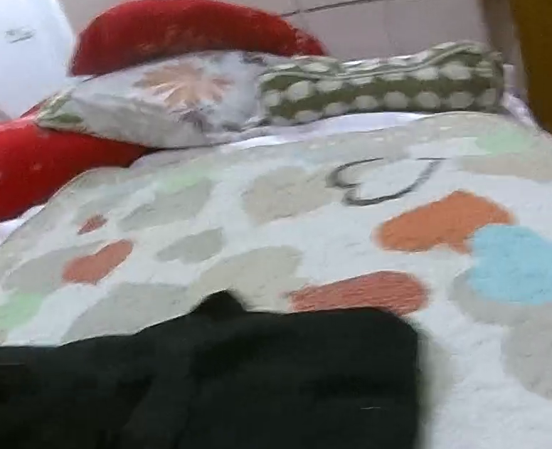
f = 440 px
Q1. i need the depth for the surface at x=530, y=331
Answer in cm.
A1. 22.3

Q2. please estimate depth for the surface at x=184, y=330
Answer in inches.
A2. 9.5

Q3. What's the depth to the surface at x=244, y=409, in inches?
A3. 7.1

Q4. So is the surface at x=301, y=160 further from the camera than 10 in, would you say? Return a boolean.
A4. True

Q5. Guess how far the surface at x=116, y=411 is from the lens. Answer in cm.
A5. 19.6

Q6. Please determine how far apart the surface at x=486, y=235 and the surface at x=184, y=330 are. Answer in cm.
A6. 23.3

